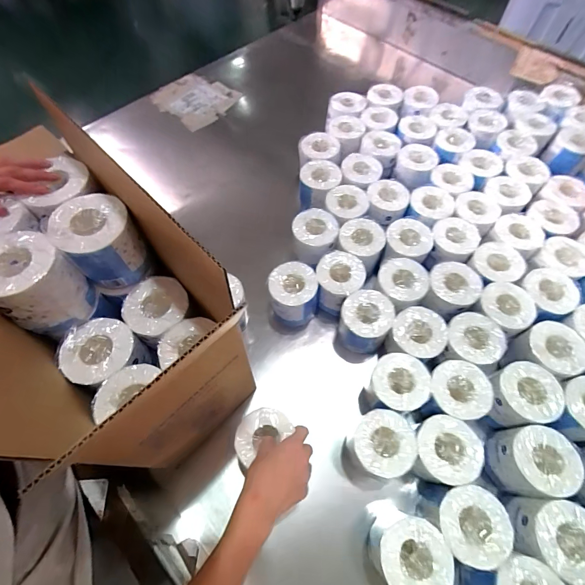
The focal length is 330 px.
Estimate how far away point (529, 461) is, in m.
0.494
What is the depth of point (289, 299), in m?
0.637
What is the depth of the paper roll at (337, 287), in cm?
70.1
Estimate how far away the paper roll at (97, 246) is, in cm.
47.4
